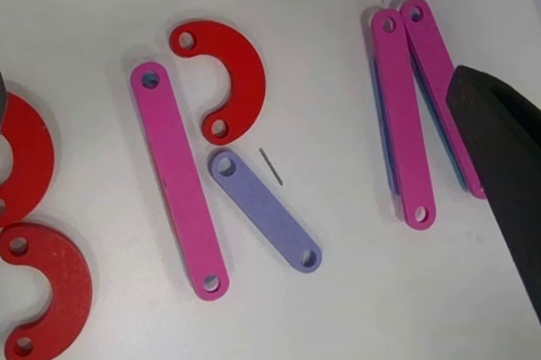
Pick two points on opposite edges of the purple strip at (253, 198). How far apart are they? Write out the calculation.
Real span ≈ 9.1 cm
Edges: (213, 152), (316, 268)
Span in the image = √((316 − 213)² + (268 − 152)²) = 155 px
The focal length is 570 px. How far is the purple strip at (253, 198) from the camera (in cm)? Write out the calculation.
Distance from the camera = focal length × real span / span in the image = 570 × 9.1 / 155 = 33.5 cm
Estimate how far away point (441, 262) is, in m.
0.35
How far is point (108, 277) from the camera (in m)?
0.30
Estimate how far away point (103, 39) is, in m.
0.30
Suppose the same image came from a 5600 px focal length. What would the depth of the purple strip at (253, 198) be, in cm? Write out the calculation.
Distance from the camera = focal length × real span / span in the image = 5600 × 9.1 / 155 = 328.8 cm
